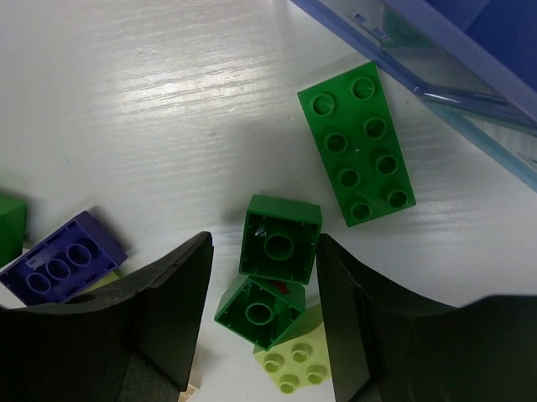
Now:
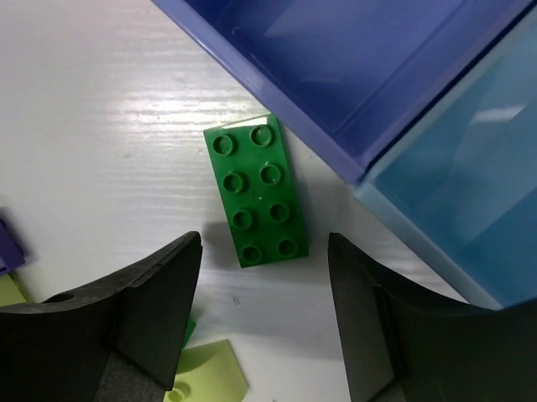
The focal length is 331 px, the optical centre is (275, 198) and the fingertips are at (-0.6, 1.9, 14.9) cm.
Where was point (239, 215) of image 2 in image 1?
[346, 174]
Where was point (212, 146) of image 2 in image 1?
[312, 107]
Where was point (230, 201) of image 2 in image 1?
[333, 162]
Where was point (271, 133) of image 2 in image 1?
[373, 83]
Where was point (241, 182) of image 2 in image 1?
[345, 141]
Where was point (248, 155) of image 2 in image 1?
[350, 111]
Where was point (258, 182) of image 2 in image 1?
[363, 137]
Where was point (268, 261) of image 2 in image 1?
[379, 216]
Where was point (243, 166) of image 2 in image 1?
[346, 123]
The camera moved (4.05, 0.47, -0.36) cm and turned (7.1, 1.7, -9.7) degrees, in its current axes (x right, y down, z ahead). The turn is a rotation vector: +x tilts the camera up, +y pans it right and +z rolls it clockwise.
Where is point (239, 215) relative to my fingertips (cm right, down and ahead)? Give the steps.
Same point in image 1: (346, 174)
Lens distortion: small
Corrected for the turn = (346, 174) rotated by (-7.1, -1.7, 9.7) degrees = (335, 226)
Disparity in x = 335 − 239 = 96 px
Pixels from centre = 335 − 275 = 60 px
Depth = (focal length × move right − pixels from centre × move ahead) ÷ disparity = (331 × 4.05 − 60 × (-0.36)) ÷ 96 = (1340.55 − (-21.6)) ÷ 96 = 1362.15 ÷ 96 = 14.2 cm
Right of the camera = (x − centre x) × depth ÷ focal length = (239 − 275) × 14.2 ÷ 331 = -1.5 cm
Down from the camera = (y − centre y) × depth ÷ focal length = (215 − 198) × 14.2 ÷ 331 = 0.7 cm
Offset = (right, down, depth) − fingertips = (-1.5, 0.7, 14.2) − (-0.6, 1.9, 14.9) = (-0.9, -1.2, -0.7) cm
Between the fingers? maybe
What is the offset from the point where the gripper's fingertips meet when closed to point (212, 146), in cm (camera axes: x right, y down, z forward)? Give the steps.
Same point in image 1: (312, 107)
Lens distortion: small
Corrected for the turn = (312, 107) rotated by (-7.1, -1.7, 9.7) degrees = (312, 156)
Disparity in x = 312 − 212 = 100 px
Pixels from centre = 312 − 275 = 37 px
Depth = (focal length × move right − pixels from centre × move ahead) ÷ disparity = (331 × 4.05 − 37 × (-0.36)) ÷ 100 = (1340.55 − (-13.32)) ÷ 100 = 1353.87 ÷ 100 = 13.5 cm
Right of the camera = (x − centre x) × depth ÷ focal length = (212 − 275) × 13.5 ÷ 331 = -2.6 cm
Down from the camera = (y − centre y) × depth ÷ focal length = (146 − 198) × 13.5 ÷ 331 = -2.1 cm
Offset = (right, down, depth) − fingertips = (-2.6, -2.1, 13.5) − (-0.6, 1.9, 14.9) = (-2.0, -4.0, -1.4) cm
Between the fingers? no
